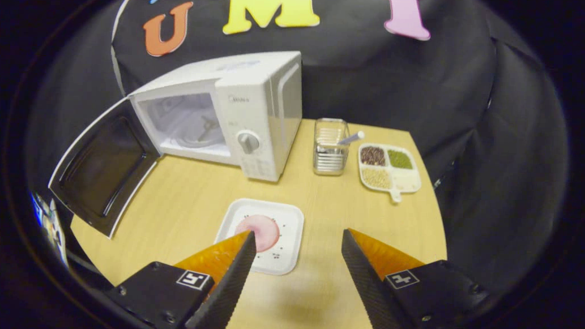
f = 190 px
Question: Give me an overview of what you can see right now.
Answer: I'm looking at a light wooden table against a black backdrop with colourful letters on it, and my two gripper fingers are in the foreground. On the table are a microwave with its door open, a dish holding a round pink item, a see-through container with a handle sticking out, and a divided tray of small toppings in different colours.

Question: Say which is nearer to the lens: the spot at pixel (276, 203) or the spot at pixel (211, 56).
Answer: The spot at pixel (276, 203)

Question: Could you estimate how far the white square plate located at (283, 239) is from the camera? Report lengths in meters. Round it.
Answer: 0.29 m

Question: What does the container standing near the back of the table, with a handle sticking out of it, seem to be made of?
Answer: Clear glass or plastic

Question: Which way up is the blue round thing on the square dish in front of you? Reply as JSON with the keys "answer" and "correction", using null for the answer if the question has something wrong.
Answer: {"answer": null, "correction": "The round thing on the square dish is pink, not blue."}

